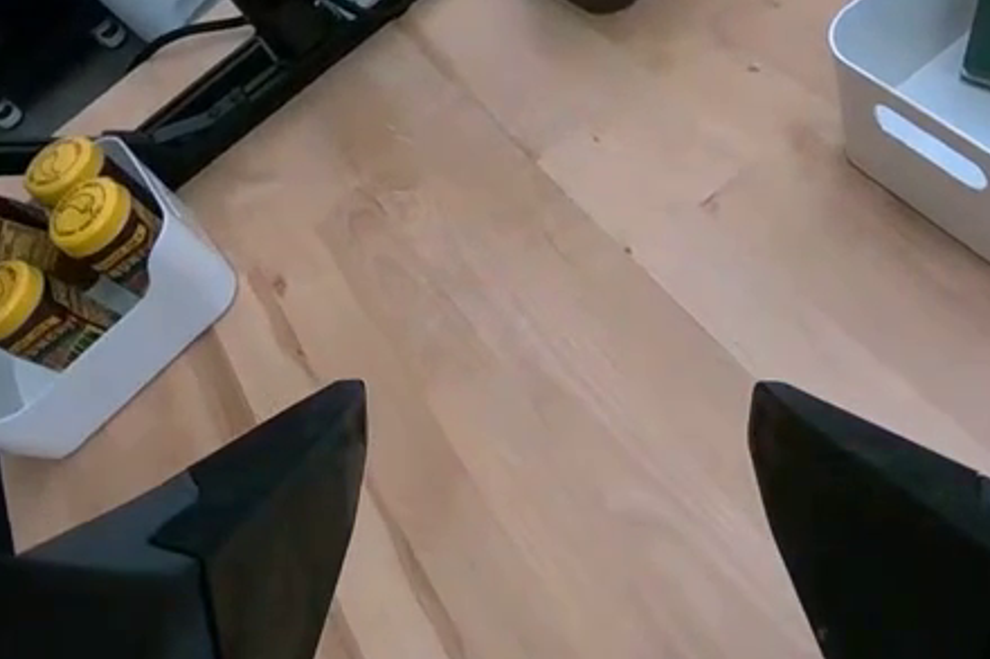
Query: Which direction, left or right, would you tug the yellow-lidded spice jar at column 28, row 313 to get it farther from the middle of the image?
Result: left
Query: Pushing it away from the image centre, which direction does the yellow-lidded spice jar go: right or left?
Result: left
